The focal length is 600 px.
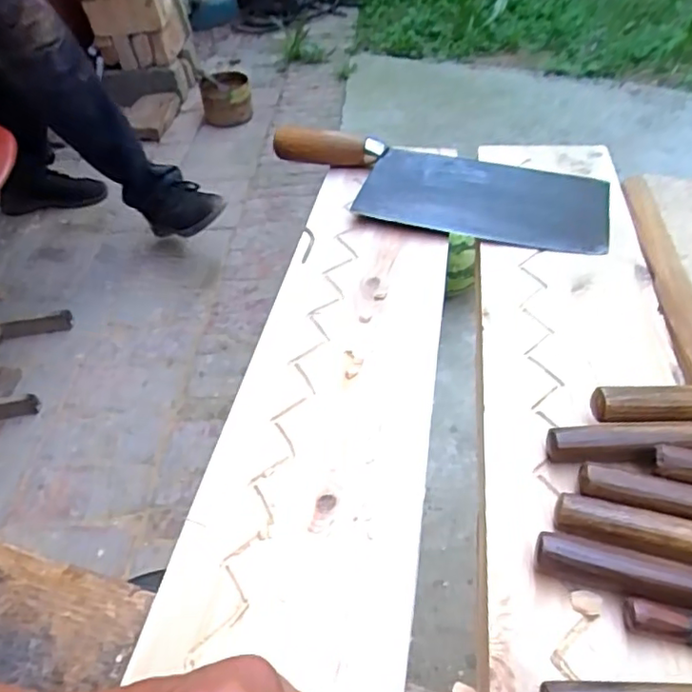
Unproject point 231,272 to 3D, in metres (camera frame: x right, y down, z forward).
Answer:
(-0.267, -0.171, 1.412)

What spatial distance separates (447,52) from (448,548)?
2140 millimetres

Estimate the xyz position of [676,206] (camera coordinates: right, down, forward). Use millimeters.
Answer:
(261, -111, 474)

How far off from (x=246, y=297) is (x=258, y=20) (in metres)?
1.822

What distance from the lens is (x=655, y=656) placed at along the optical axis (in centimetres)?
25.1

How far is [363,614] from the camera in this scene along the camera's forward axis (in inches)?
10.63

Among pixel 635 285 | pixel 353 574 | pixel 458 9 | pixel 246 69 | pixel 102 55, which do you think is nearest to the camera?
pixel 353 574

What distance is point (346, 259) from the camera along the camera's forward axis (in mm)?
458

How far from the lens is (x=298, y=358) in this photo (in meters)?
0.387

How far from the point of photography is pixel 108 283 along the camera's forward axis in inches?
57.29

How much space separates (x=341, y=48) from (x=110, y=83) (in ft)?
2.942

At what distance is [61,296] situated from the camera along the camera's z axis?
143.8 centimetres

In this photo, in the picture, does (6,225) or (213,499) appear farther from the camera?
(6,225)

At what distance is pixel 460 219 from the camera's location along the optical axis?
0.474m

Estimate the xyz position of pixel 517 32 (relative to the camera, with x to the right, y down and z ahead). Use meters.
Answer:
(0.713, -1.302, 2.496)

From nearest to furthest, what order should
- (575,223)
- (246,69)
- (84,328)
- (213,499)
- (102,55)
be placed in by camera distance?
(213,499)
(575,223)
(84,328)
(102,55)
(246,69)

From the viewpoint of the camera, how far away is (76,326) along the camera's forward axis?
1372 millimetres

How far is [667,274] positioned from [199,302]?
1.085 meters

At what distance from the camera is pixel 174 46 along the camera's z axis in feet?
6.479

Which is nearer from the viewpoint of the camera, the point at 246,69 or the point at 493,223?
the point at 493,223

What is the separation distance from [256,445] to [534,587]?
0.531 feet

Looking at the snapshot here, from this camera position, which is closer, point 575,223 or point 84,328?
point 575,223

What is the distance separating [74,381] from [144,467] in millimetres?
305
